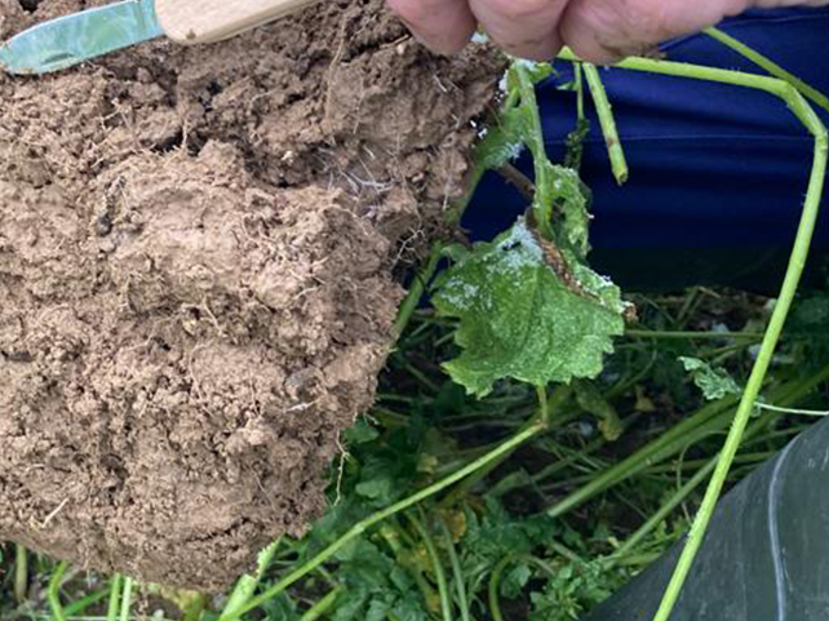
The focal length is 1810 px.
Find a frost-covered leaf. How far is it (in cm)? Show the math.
Position in the image: (526, 315)
Opposite edges: (433, 295), (620, 335)
Span in pixels = sqrt((620 - 433)^2 + (335 - 295)^2) = 191 px
Actual span ≈ 5.3 cm
Depth = focal length * actual span / span in pixels = 1810 * 5.3 / 191 = 50.2 cm
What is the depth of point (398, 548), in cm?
71.8
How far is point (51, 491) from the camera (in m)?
0.503
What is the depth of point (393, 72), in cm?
48.3
